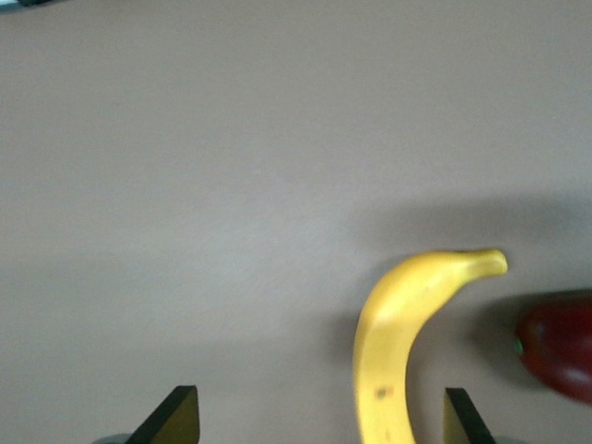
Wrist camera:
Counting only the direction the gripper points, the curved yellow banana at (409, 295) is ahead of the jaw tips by 8.9 centimeters.
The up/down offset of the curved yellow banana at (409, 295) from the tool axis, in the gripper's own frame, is 2.9 centimeters up.
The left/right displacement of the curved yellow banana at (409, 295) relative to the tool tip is 4.8 centimeters to the right.
